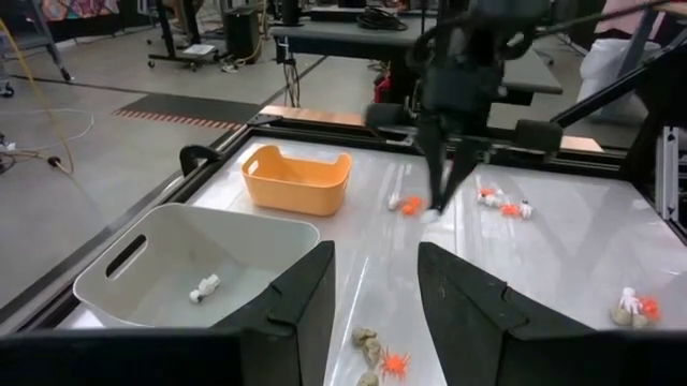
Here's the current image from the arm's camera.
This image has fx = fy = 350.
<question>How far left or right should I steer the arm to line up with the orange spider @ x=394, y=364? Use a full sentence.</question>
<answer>The horizontal offset in the image from the tool tip to the orange spider @ x=394, y=364 is 3.4 centimeters to the right.</answer>
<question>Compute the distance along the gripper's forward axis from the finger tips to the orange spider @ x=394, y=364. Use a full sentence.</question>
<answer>Moving straight along its axis, the tool tip reaches the level of the orange spider @ x=394, y=364 after 15.6 centimeters.</answer>
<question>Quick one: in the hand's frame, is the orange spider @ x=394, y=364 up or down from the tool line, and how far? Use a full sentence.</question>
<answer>The vertical component of the orange spider @ x=394, y=364's offset from the gripper axis, in the wrist image, is 20.4 centimeters down.</answer>
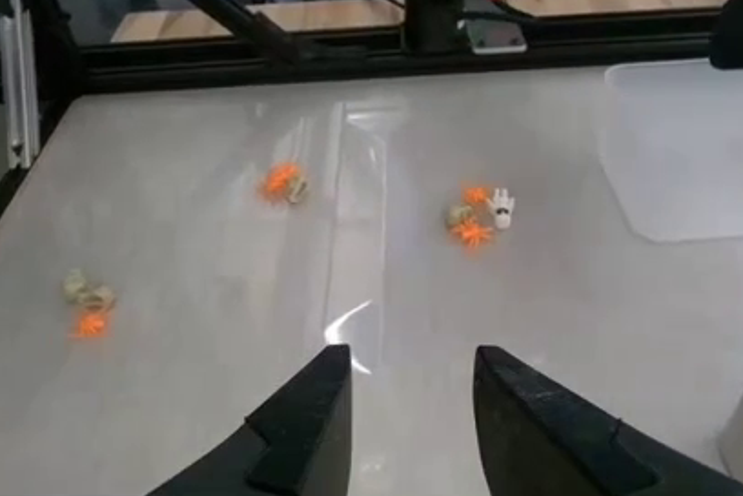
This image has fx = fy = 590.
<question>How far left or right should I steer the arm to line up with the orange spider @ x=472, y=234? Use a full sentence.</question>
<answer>The horizontal offset in the image from the tool tip to the orange spider @ x=472, y=234 is 5.9 centimeters to the right.</answer>
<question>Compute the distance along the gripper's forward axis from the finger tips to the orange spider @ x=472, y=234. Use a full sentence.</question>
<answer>Moving straight along its axis, the tool tip reaches the level of the orange spider @ x=472, y=234 after 30.2 centimeters.</answer>
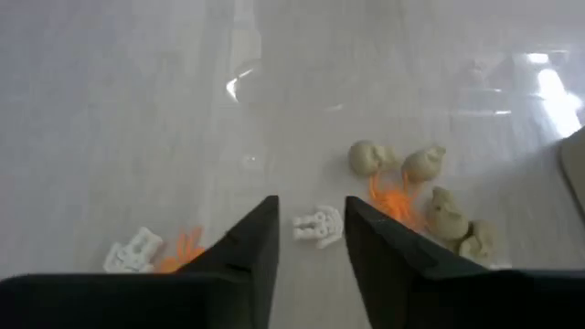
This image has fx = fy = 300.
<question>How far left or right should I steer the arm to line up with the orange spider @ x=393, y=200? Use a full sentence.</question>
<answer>The horizontal offset in the image from the tool tip to the orange spider @ x=393, y=200 is 3.9 centimeters to the right.</answer>
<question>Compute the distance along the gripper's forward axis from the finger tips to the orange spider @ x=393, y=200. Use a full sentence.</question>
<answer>Moving straight along its axis, the tool tip reaches the level of the orange spider @ x=393, y=200 after 3.3 centimeters.</answer>
